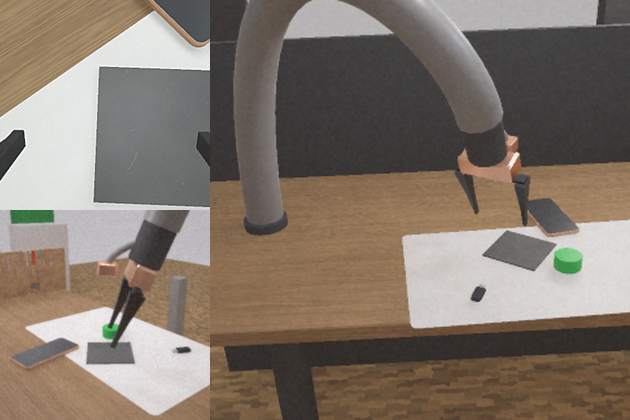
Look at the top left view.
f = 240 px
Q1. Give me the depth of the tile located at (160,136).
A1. 186 millimeters or so.

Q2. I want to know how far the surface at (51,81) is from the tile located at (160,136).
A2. They're about 99 millimeters apart.

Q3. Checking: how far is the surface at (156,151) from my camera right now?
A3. It's about 185 millimeters away.

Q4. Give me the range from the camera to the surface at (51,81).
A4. Maybe 196 millimeters.

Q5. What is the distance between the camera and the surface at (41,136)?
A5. Looks like 192 millimeters.

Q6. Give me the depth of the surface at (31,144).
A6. I'd estimate 192 millimeters.

